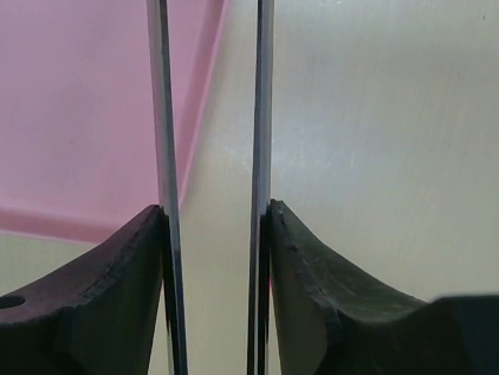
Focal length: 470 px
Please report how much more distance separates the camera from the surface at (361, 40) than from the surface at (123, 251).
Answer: 12 cm
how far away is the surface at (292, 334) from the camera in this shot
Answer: 9 cm
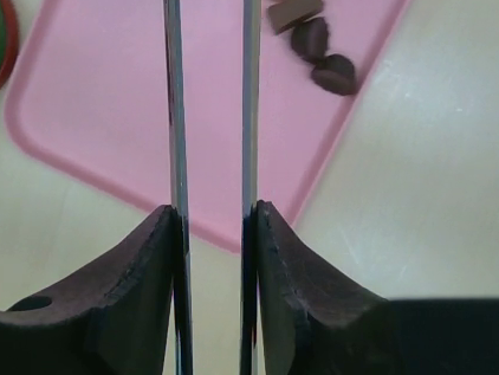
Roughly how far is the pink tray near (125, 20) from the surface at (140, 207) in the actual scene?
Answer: 13 cm
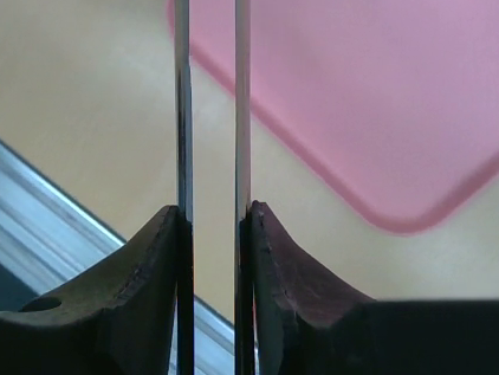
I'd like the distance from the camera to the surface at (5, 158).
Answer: 35 cm
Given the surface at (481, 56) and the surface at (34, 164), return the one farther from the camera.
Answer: the surface at (34, 164)
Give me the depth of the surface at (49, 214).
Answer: 36 cm
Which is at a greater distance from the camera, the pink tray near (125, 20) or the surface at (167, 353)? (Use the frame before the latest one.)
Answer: the surface at (167, 353)
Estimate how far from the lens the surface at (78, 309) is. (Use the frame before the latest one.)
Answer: 7 cm
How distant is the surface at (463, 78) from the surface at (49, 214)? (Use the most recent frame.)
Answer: 31 cm
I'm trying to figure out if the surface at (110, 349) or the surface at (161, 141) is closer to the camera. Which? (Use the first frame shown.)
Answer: the surface at (110, 349)
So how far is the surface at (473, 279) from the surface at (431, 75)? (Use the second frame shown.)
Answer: 15 cm
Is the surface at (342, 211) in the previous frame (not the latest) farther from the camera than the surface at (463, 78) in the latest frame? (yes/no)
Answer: yes
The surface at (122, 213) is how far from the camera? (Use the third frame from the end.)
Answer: 24 cm
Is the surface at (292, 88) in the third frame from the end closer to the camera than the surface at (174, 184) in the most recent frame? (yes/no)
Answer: yes
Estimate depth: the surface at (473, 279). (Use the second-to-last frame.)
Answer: 34 cm
